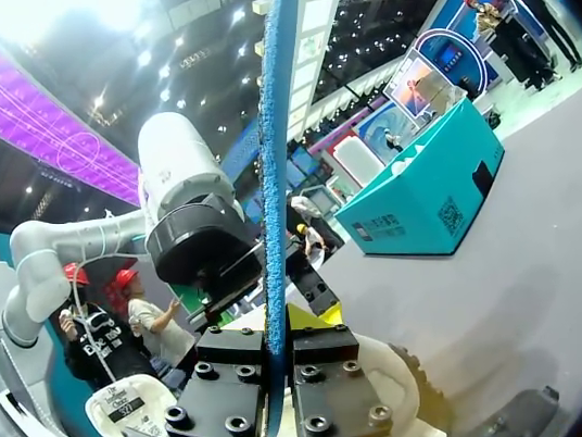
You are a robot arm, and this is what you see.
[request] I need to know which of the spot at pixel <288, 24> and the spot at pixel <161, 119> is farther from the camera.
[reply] spot at pixel <161, 119>
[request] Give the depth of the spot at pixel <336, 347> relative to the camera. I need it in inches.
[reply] 2.9
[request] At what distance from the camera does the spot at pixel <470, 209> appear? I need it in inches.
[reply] 10.9
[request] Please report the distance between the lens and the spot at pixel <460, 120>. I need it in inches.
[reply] 11.8
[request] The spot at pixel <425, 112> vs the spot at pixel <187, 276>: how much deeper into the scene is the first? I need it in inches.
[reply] 224.8
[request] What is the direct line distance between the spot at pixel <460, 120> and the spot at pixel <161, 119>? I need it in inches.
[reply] 19.5
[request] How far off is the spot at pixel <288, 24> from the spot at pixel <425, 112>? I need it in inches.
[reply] 313.3
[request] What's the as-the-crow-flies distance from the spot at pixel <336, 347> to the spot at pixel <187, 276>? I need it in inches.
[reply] 5.3
